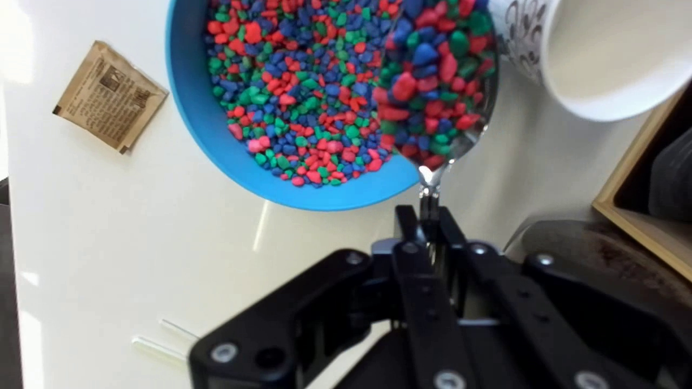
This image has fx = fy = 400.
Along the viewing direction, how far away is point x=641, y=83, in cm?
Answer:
~20.8 cm
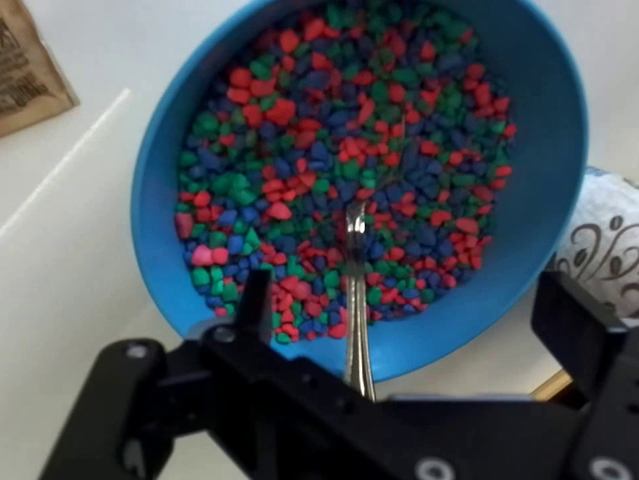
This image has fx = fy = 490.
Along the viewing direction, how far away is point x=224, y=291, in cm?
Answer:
~20.4 cm
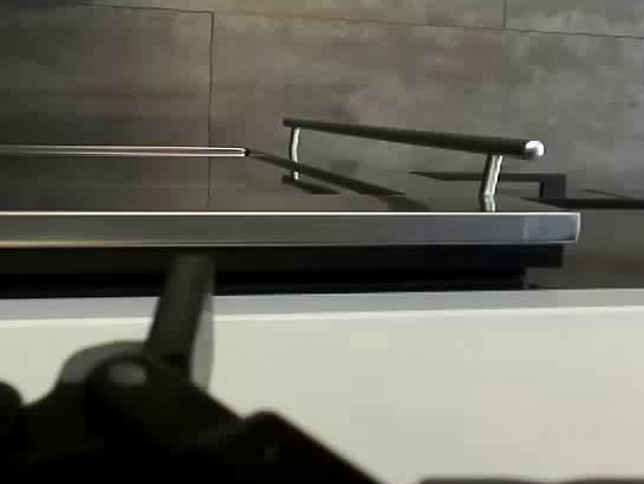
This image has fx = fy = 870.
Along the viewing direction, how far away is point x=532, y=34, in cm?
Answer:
~153.6 cm
